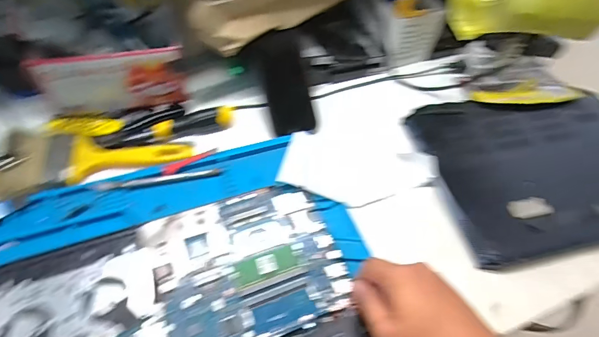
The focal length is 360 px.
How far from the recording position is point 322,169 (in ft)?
1.580

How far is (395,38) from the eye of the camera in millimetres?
583

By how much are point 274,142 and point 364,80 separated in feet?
0.717

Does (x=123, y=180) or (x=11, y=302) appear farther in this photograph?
(x=123, y=180)

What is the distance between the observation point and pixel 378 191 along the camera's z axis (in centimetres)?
47.3

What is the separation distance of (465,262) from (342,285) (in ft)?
0.504

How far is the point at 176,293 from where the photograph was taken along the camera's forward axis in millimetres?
351

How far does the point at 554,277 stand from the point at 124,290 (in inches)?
18.73

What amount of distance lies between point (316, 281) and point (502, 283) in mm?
218

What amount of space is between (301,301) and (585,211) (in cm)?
39.2

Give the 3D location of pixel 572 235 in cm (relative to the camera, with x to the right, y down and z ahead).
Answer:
(33.7, 8.3, 45.0)

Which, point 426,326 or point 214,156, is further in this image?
point 214,156

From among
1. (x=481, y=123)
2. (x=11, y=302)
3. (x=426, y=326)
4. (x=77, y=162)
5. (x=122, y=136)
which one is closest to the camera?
(x=426, y=326)

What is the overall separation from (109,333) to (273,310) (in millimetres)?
149

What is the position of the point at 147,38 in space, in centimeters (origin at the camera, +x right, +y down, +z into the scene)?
(-20.9, -17.9, 50.1)

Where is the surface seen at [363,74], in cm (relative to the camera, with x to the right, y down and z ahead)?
(10.7, -15.8, 61.0)

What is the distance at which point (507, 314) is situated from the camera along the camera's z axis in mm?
390

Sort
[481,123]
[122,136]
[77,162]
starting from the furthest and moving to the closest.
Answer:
[481,123] > [122,136] > [77,162]

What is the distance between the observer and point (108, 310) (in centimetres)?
34.0

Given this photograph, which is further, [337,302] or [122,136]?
[122,136]

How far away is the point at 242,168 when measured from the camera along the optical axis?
1.532ft

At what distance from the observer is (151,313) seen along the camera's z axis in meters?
0.338

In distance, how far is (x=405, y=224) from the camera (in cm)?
44.8
